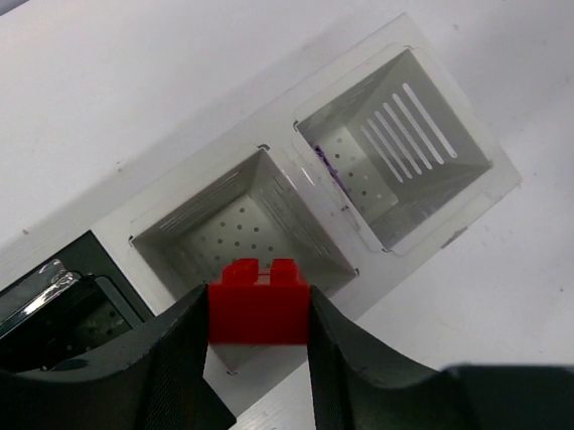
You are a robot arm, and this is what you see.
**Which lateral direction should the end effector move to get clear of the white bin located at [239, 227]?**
Right

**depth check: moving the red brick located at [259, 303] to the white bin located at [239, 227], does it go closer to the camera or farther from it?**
Farther

